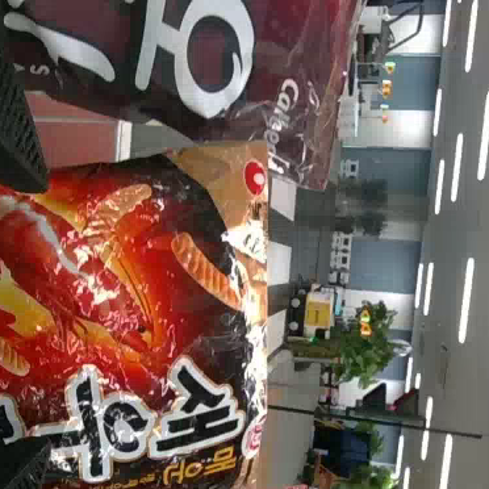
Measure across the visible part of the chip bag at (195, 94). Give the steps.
Actual span ≈ 12.9 cm
Endpoints: (50, 94), (339, 94)
Span in pixels = 339 − 50 = 289 px
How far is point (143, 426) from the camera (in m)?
0.209
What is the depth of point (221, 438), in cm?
22.8
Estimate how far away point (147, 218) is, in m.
0.200
